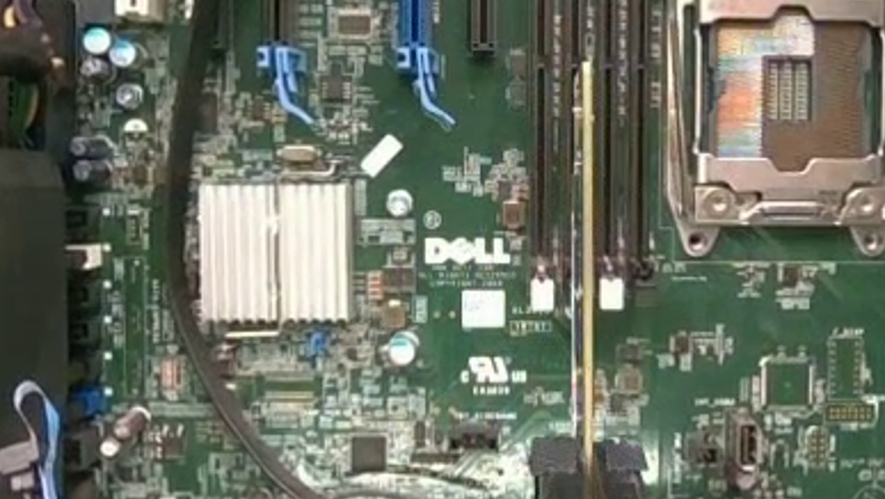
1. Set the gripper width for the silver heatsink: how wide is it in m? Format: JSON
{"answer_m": 0.045}
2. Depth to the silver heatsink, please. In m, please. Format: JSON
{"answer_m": 0.273}
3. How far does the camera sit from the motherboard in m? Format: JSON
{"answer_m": 0.279}
